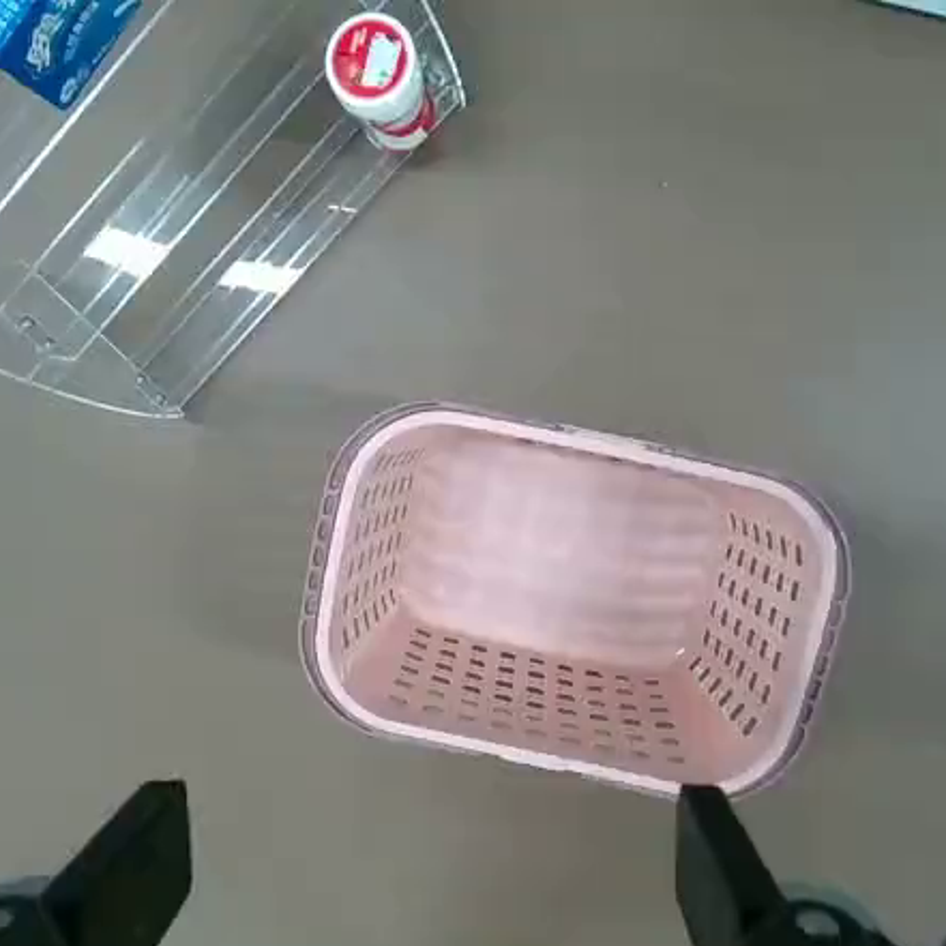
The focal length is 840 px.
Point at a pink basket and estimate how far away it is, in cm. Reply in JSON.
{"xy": [573, 599], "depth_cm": 64.7}
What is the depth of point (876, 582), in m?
0.64
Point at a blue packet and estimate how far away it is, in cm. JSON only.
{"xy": [28, 33], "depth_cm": 36.8}
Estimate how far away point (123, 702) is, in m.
0.68
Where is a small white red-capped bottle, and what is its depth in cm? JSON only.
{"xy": [374, 71], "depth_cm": 48.4}
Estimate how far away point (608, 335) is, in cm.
61.9
